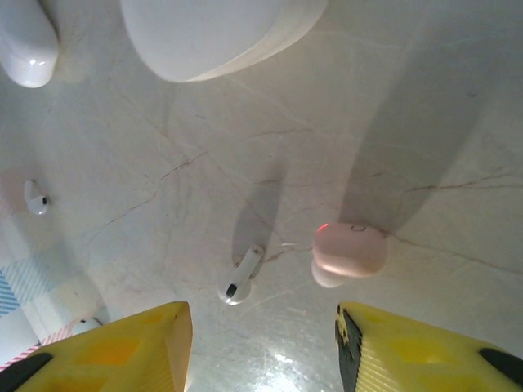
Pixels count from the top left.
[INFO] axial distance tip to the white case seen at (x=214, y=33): 15 mm.
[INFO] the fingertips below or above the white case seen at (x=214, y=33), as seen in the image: Below.
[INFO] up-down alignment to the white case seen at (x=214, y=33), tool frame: 74 mm up.
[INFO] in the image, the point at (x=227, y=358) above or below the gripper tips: Below.
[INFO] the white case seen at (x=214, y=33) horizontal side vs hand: Left.
